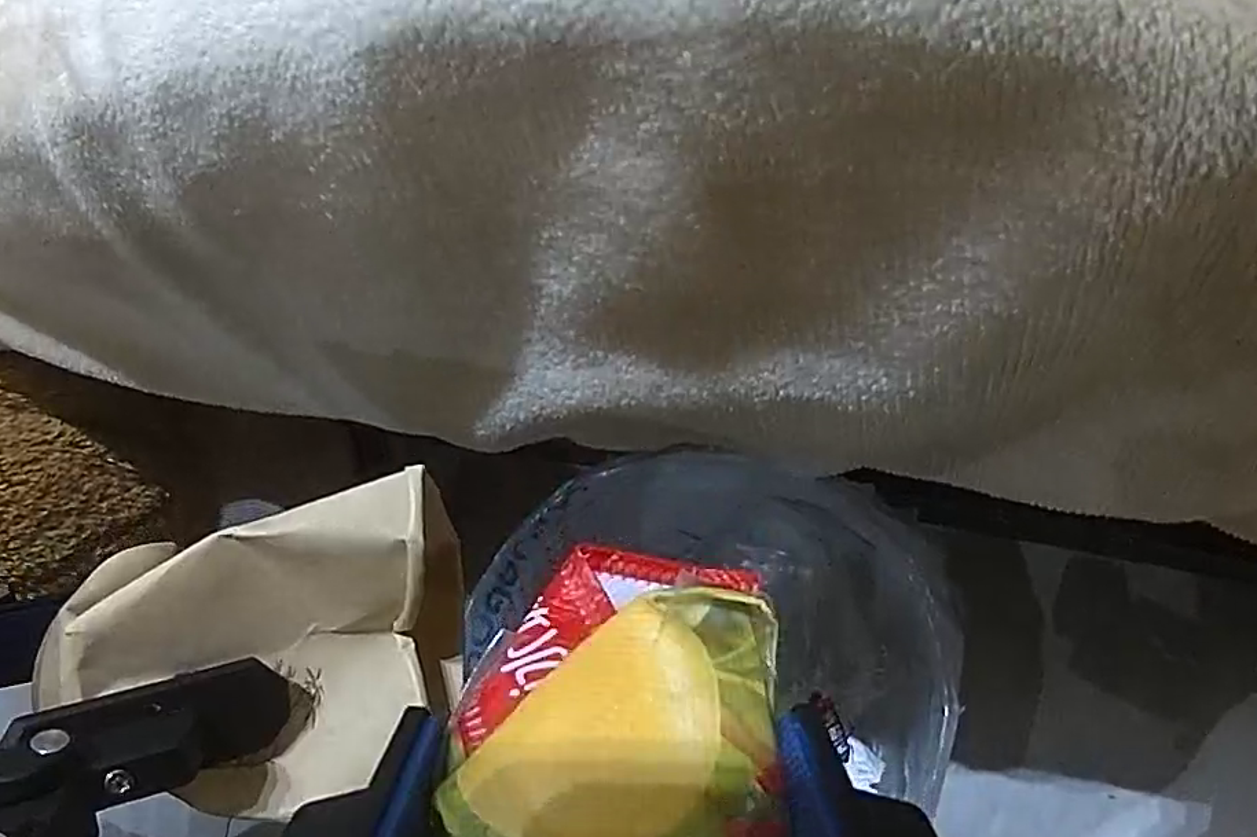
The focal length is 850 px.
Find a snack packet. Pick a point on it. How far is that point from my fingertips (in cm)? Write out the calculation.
Where the fingertips would meet: pixel (609, 756), depth ≈ 12.9 cm
Snack packet: pixel (609, 806), depth ≈ 10.4 cm
Forward = object depth − fingertip depth = 10.4 − 12.9 = -2.5 cm
Right of the fingertips ≈ 0.0 cm
Down from the fingertips ≈ 0.0 cm
Straight-line distance = √(forward² + right² + down²) = √((-2.5)² + 0.0² + 0.0²) = 2.5 cm
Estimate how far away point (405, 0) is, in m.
0.10
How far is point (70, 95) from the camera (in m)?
0.13
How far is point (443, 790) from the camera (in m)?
0.11
